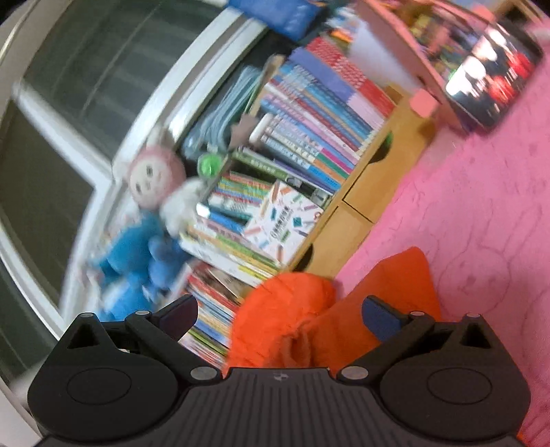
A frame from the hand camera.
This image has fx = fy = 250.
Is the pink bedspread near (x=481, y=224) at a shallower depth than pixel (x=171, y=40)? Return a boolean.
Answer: true
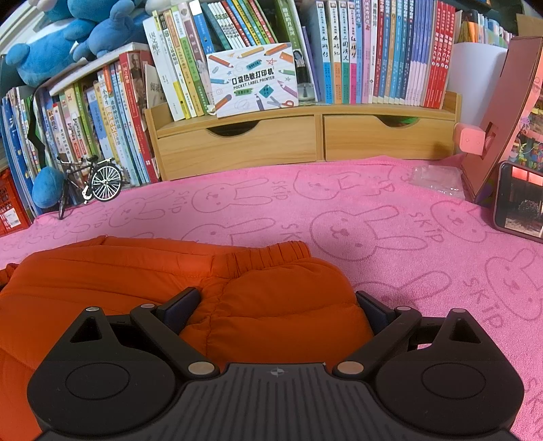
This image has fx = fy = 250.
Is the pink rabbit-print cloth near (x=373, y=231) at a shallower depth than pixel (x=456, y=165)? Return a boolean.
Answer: true
